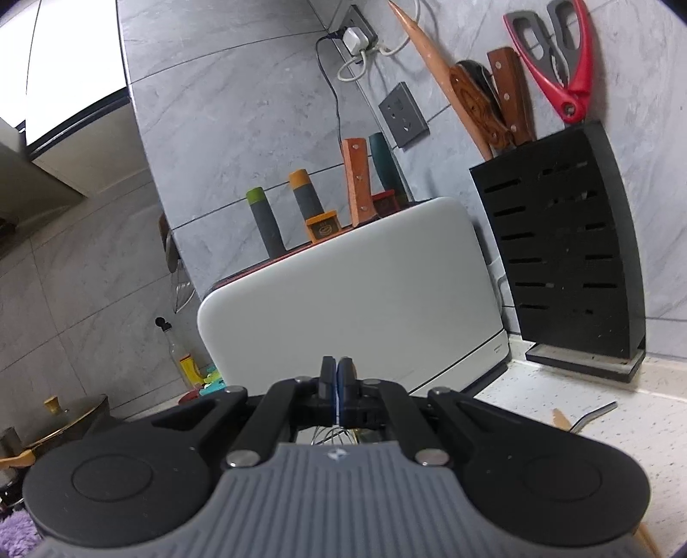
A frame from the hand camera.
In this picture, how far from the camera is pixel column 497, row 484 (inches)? About 1.9 inches from the camera.
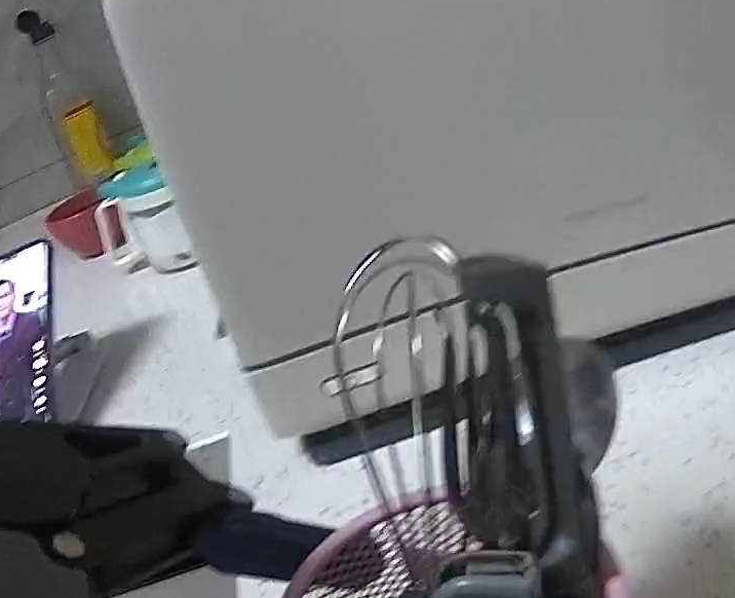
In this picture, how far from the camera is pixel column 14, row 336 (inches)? About 19.8 inches from the camera.
